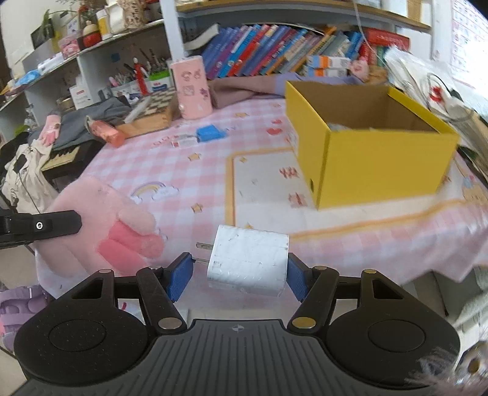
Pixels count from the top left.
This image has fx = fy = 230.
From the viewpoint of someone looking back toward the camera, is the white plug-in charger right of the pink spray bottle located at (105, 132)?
no
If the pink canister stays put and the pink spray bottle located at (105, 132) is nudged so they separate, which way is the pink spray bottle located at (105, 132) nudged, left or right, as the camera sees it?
left
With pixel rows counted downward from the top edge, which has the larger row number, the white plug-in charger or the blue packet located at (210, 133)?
the white plug-in charger
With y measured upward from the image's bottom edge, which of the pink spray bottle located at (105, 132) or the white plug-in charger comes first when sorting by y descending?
the pink spray bottle
